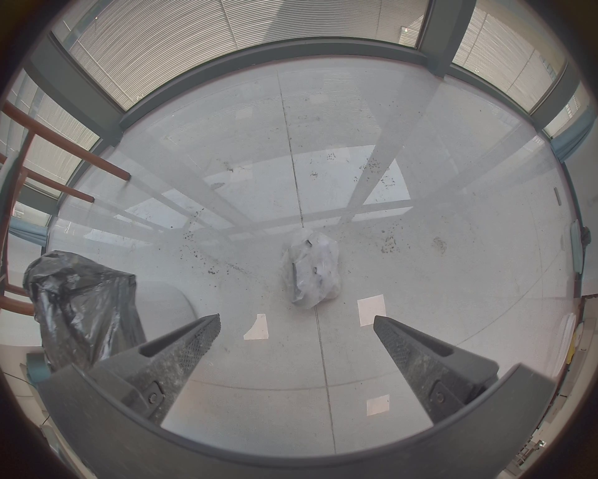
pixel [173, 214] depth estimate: 30.5 cm
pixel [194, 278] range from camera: 27.2 cm
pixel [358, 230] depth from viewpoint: 25.9 cm
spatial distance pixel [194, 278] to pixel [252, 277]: 12.2 cm
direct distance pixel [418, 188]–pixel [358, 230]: 15.6 cm
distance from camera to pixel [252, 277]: 26.2 cm
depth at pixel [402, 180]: 26.7 cm
